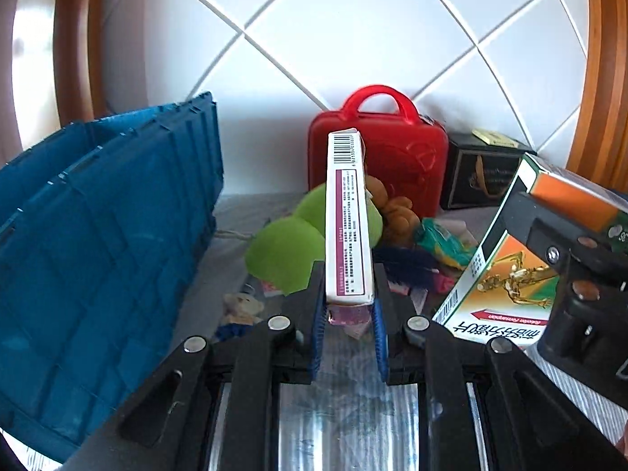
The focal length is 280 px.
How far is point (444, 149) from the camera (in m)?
0.54
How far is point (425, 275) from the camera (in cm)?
40.3
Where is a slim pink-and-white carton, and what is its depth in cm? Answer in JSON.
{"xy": [348, 220], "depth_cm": 12.2}
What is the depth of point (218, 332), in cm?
33.6
